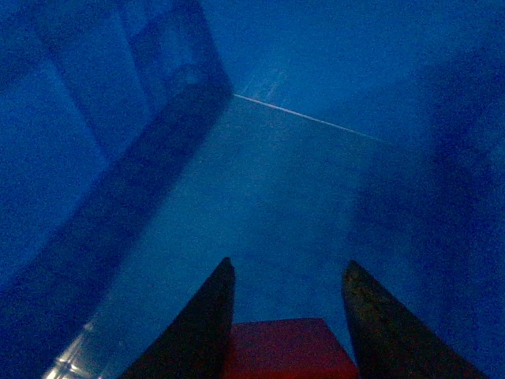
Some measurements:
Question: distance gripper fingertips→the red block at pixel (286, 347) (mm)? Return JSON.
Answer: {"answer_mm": 27}

